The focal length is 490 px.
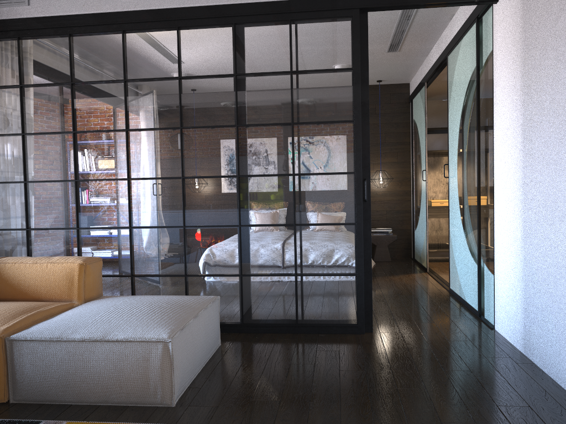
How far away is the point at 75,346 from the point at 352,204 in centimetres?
206

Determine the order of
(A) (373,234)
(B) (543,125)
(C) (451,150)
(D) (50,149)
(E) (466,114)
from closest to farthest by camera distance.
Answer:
(B) (543,125) < (D) (50,149) < (E) (466,114) < (C) (451,150) < (A) (373,234)

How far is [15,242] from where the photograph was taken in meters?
3.90

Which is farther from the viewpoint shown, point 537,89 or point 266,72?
point 266,72

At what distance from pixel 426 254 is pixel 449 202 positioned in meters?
1.52

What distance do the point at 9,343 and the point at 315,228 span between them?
2.06 meters

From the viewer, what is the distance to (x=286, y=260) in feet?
12.0

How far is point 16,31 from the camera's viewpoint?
380cm

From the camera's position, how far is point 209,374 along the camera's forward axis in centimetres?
287

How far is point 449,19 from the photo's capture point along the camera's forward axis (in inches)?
189

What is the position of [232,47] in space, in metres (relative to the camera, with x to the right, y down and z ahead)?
(-0.37, -1.24, 3.64)

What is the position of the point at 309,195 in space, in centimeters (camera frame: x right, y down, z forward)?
(19, -14, 362)

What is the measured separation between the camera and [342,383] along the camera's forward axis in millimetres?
2678

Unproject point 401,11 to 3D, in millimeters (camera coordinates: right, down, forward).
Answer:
(1101, -1900, 4574)

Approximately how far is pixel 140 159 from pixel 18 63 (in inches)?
48.2

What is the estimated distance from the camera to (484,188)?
3.93m

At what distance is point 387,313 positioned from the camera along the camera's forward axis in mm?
4201

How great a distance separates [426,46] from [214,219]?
356 centimetres

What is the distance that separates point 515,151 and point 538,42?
0.68 metres

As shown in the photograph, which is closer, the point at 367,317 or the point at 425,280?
the point at 367,317

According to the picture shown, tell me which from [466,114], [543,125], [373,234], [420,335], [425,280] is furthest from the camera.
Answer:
[373,234]

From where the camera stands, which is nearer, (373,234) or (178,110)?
(178,110)

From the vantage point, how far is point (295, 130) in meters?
3.61
